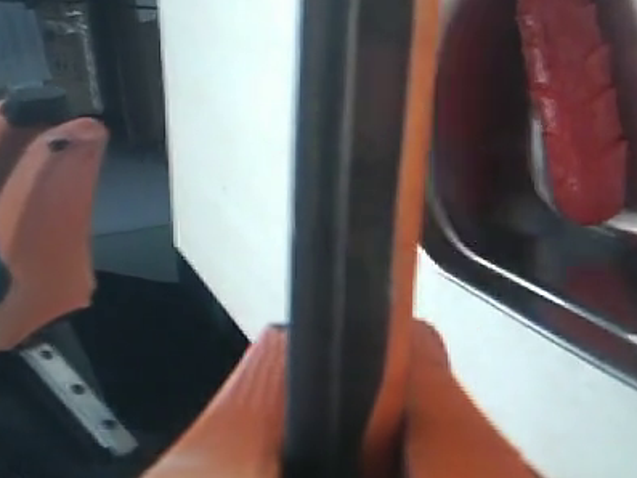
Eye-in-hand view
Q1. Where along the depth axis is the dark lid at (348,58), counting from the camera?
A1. About 69 millimetres from the camera.

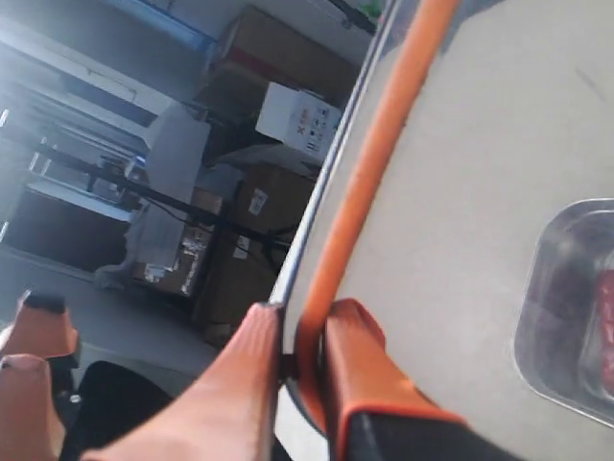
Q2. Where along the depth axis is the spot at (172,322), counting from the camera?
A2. About 2198 millimetres from the camera.

